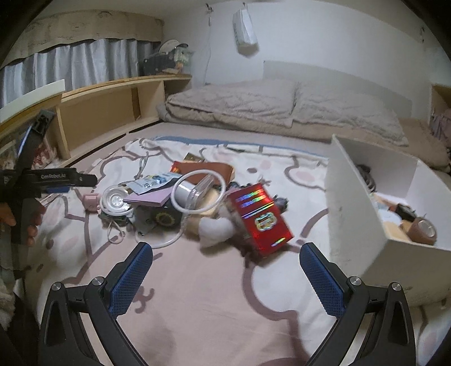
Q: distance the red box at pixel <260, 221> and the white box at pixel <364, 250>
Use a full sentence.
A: The real-world distance between the red box at pixel <260, 221> and the white box at pixel <364, 250> is approximately 12.2 centimeters.
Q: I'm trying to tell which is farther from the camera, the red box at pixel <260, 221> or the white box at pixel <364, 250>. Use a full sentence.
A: In terms of distance to the camera, between the red box at pixel <260, 221> and the white box at pixel <364, 250> the larger belongs to the red box.
